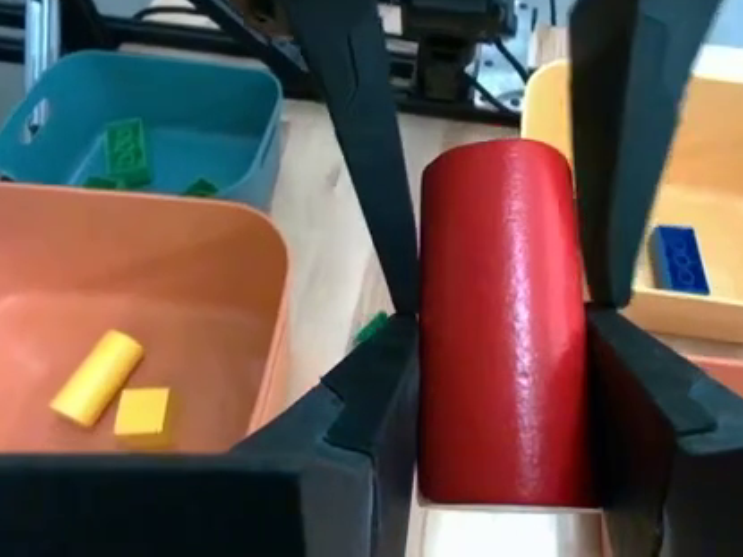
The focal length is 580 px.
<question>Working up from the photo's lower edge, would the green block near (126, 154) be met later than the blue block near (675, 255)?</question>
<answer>yes</answer>
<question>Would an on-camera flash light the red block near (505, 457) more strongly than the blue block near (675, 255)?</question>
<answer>yes</answer>
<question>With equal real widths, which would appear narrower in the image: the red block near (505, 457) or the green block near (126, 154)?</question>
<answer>the green block</answer>
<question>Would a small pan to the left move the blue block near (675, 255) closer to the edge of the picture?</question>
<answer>yes</answer>
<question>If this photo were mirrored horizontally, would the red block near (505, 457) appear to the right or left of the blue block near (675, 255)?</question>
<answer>right</answer>
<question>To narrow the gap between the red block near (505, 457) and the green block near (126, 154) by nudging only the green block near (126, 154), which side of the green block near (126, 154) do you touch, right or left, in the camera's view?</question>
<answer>left</answer>
